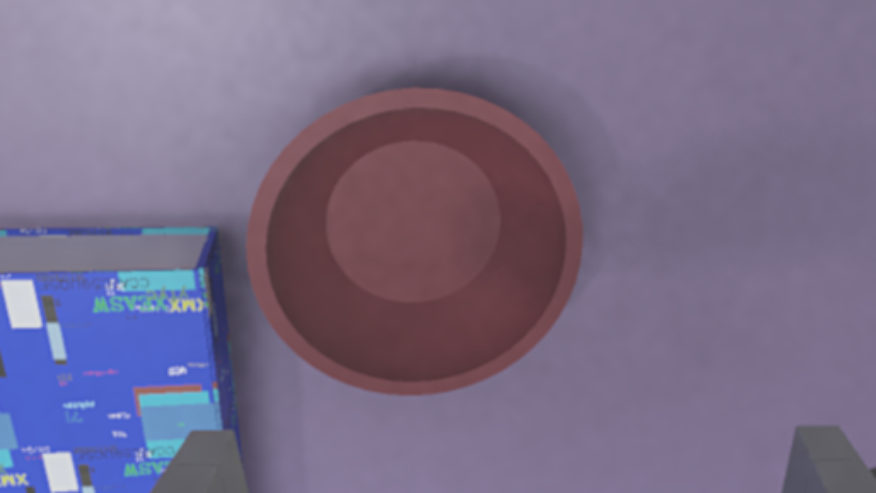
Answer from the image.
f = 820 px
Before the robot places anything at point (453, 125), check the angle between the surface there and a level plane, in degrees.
54 deg
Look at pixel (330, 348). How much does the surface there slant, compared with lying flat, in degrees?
65 deg
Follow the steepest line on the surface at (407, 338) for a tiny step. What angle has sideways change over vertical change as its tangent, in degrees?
38 deg
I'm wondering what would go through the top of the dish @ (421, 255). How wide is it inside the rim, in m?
0.082 m
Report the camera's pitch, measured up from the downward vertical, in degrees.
24 deg
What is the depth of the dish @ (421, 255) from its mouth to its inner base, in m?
0.022 m
